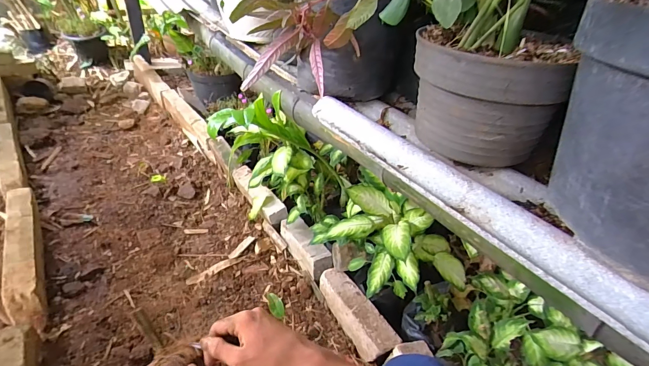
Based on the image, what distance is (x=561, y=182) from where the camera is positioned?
33.0 cm

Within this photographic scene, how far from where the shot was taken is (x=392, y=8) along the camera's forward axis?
0.499 metres

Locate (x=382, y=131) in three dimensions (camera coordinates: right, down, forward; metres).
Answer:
(0.087, -0.078, 0.521)

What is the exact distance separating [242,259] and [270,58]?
946 mm

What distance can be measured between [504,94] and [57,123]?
220.3 centimetres

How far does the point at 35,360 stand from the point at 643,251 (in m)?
1.185

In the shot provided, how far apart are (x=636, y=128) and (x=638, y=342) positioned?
157 millimetres

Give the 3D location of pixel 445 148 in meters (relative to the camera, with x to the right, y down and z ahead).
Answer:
(0.160, -0.045, 0.455)

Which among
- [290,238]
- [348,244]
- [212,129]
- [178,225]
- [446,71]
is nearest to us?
[446,71]

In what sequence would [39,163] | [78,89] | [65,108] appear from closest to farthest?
[39,163] < [65,108] < [78,89]

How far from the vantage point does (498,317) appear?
0.866 m

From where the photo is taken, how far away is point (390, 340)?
903mm

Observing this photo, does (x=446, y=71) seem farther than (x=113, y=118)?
No

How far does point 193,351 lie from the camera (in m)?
0.413

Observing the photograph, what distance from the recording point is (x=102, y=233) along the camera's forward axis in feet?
4.303

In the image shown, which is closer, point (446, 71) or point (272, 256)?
point (446, 71)

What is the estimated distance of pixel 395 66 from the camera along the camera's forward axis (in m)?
0.662

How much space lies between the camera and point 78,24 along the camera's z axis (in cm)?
222.7

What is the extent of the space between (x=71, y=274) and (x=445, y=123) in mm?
1276

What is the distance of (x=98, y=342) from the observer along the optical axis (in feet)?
3.226

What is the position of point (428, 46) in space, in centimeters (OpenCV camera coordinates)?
(12.4, -16.2, 41.3)

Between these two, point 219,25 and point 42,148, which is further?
point 42,148

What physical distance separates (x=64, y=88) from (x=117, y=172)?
95.8 cm
